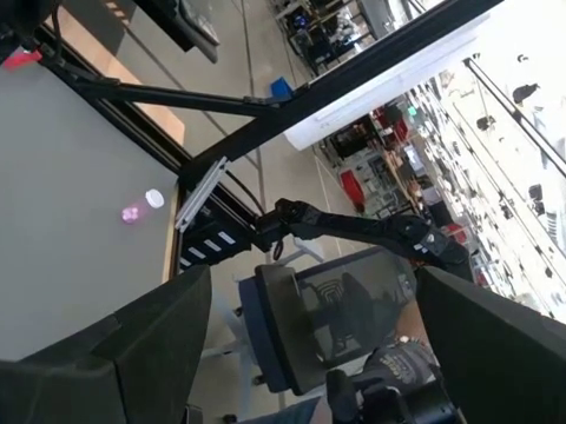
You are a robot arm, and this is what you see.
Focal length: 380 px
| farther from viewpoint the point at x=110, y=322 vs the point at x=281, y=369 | The point at x=281, y=369 |
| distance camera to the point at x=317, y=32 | 5.19 metres |
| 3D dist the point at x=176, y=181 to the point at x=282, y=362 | 1.06 metres |
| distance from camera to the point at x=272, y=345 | 1.54 metres |
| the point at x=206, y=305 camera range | 0.10 metres |
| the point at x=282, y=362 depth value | 1.50 metres |
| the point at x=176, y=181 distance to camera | 0.69 metres |
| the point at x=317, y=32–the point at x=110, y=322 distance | 5.70 metres |
